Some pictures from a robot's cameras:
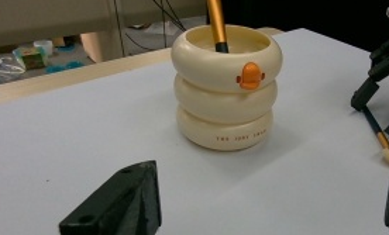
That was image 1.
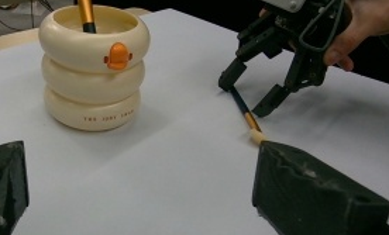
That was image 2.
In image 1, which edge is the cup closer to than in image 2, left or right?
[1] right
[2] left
1
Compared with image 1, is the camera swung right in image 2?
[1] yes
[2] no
1
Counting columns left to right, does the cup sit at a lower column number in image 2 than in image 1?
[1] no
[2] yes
2
